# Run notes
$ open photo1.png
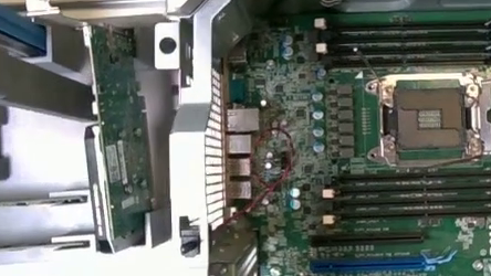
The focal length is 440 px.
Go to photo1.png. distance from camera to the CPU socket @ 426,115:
0.361 m
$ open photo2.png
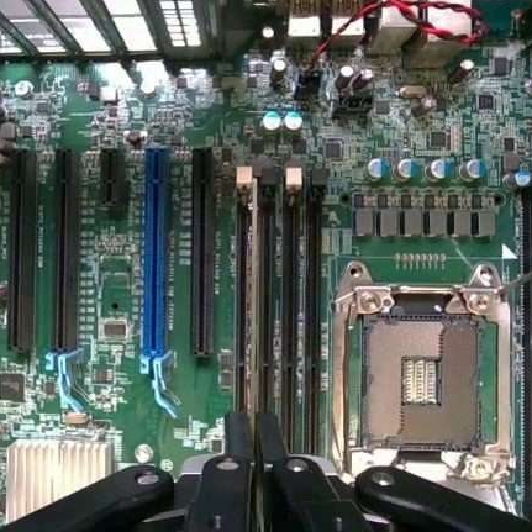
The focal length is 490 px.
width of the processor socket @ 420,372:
0.048 m
